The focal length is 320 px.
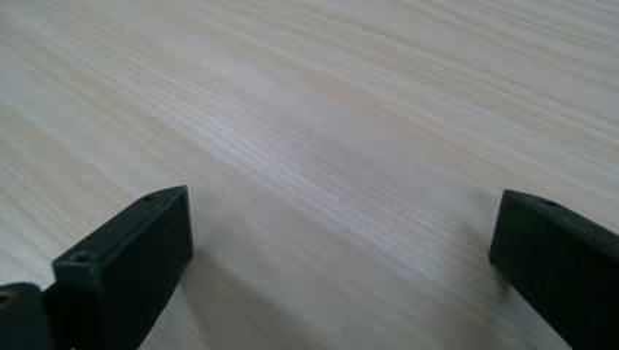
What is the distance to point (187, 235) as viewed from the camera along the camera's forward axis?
0.265 feet

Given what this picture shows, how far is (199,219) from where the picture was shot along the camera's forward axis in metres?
0.103

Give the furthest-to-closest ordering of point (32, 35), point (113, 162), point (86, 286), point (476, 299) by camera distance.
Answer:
point (32, 35) → point (113, 162) → point (476, 299) → point (86, 286)

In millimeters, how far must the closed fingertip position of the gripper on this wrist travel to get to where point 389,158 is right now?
23

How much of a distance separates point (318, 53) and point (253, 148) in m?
0.054

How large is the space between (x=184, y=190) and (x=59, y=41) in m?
0.122

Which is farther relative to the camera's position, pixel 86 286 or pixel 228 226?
pixel 228 226

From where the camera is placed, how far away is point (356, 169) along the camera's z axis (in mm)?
111

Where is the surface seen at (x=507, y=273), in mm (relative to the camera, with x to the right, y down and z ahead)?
(53, 27, 85)

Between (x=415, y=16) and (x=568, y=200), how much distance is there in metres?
0.101

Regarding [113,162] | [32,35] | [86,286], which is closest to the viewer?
[86,286]

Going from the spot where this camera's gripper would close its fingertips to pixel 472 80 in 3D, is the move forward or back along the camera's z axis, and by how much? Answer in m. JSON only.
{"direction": "forward", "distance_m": 0.018}

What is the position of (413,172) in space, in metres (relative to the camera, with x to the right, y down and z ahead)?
(0.037, -0.001, 0.111)

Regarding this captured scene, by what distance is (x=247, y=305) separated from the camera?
0.091 m

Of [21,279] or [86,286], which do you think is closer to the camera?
[86,286]

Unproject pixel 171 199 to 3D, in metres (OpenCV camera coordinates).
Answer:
(-0.032, 0.006, 0.073)

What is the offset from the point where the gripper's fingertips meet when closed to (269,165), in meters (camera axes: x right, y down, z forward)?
(-0.023, -0.010, 0.000)

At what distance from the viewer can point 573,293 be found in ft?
0.205

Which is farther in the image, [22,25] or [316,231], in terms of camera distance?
[22,25]

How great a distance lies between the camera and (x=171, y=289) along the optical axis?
0.238ft

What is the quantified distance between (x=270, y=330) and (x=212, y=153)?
6.2 cm

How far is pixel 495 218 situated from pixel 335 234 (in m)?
0.053

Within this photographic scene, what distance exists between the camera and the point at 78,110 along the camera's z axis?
4.89 inches

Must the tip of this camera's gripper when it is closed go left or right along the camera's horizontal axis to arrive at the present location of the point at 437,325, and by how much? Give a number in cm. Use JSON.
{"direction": "right", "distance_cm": 2.7}

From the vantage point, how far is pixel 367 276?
0.311 feet

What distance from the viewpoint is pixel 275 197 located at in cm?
10.7

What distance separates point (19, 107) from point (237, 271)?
0.113 meters
